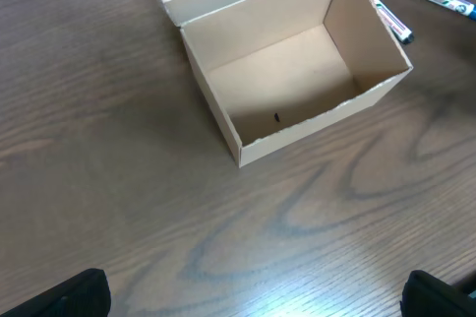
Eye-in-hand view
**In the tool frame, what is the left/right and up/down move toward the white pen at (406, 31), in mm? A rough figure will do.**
200 millimeters to the right, then 56 millimeters up.

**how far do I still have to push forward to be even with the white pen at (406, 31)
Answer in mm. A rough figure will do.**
383 millimeters.

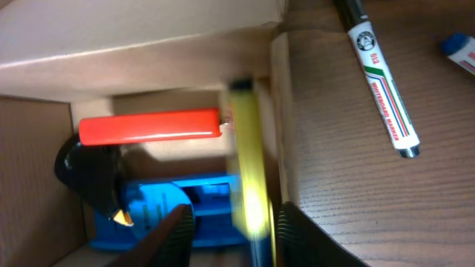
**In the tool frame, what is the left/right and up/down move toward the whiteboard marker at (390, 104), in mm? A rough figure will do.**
107 millimeters to the right, then 20 millimeters up.

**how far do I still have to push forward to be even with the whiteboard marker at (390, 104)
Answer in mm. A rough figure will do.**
88 millimeters.

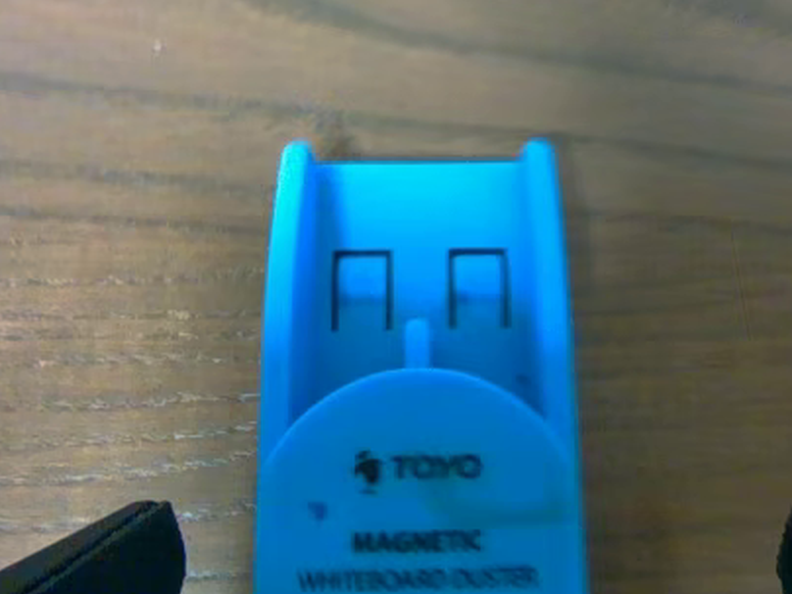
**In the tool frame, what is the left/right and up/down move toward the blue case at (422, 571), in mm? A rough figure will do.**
8 millimeters to the left, then 4 millimeters down.

